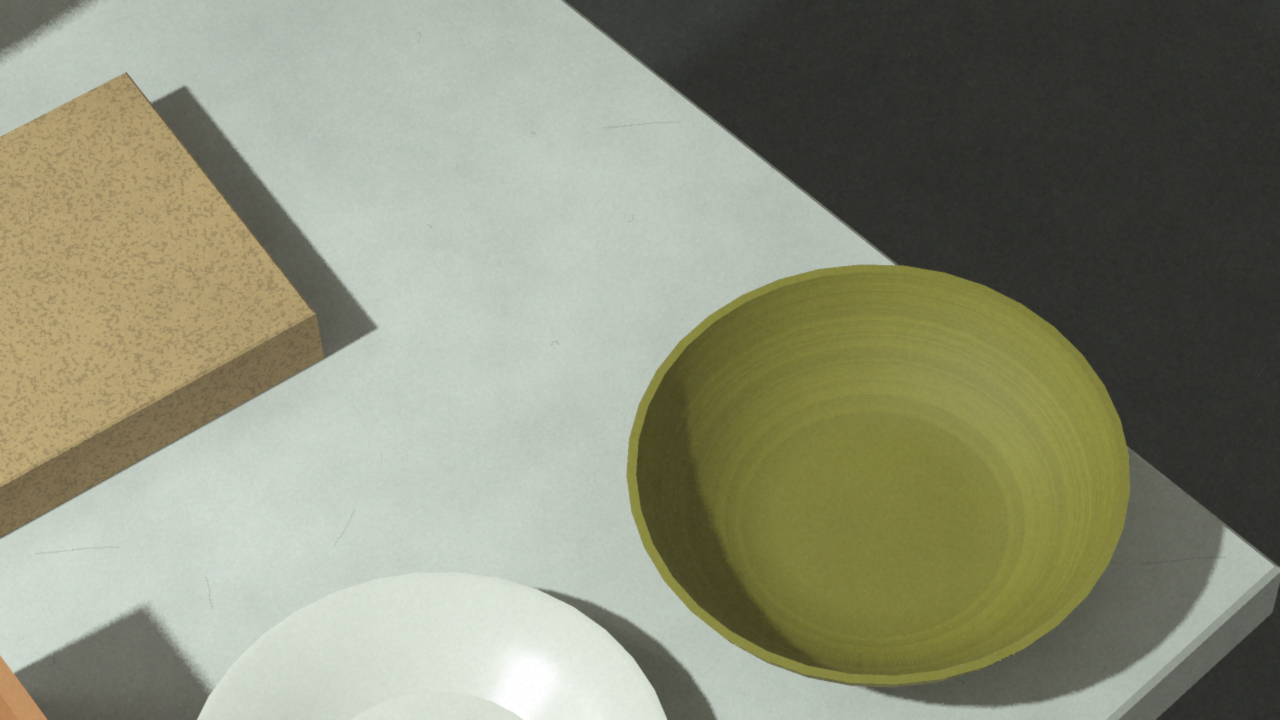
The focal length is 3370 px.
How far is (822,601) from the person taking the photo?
104.4cm

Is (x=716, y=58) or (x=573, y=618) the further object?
(x=716, y=58)

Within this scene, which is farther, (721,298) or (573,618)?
(721,298)

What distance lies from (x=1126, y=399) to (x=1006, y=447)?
101.9cm

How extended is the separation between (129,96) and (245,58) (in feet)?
0.19

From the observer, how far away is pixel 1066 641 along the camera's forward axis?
40.86 inches

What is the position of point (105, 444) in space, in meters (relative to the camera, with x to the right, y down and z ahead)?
(-0.169, 0.027, 1.068)

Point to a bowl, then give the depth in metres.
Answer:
[878, 475], 1.070 metres

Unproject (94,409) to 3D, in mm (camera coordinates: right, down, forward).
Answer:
(-172, 16, 1066)

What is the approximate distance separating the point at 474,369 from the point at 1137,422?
1024 mm

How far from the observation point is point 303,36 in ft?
3.90

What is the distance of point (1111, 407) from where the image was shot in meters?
1.04

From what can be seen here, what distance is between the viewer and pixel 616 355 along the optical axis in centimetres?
110.5

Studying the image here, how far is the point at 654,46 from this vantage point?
2246mm

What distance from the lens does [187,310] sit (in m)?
1.09

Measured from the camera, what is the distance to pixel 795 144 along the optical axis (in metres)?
2.19

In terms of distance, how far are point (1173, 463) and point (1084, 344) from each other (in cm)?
10.1

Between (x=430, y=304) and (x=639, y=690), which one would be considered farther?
(x=430, y=304)
